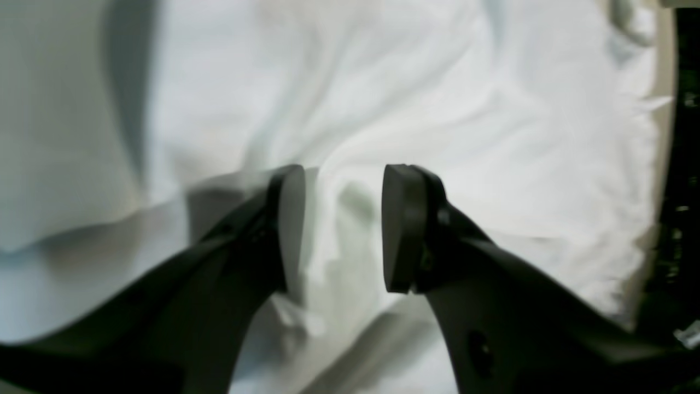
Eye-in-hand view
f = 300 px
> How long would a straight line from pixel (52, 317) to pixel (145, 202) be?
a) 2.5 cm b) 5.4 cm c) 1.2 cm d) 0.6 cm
b
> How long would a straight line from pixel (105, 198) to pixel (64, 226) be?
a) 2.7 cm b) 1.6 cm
b
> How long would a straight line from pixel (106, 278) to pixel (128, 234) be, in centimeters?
1.9 cm
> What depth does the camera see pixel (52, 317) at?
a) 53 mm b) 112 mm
b
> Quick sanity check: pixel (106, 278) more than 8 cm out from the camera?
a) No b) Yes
b
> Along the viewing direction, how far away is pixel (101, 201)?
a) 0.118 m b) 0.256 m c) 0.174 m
a
